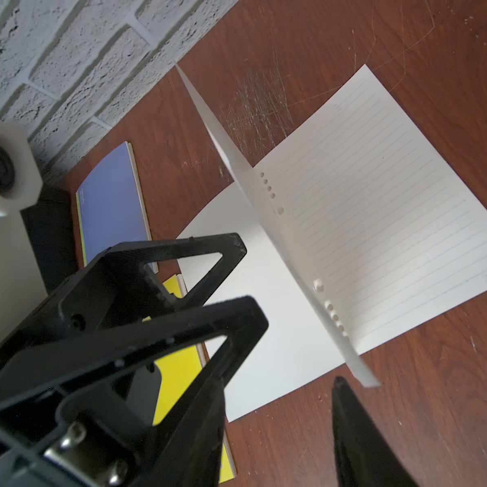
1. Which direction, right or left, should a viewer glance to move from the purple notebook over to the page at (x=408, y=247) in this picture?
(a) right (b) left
(a) right
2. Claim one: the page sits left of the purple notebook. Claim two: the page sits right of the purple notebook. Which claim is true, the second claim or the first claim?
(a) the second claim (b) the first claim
(a) the second claim
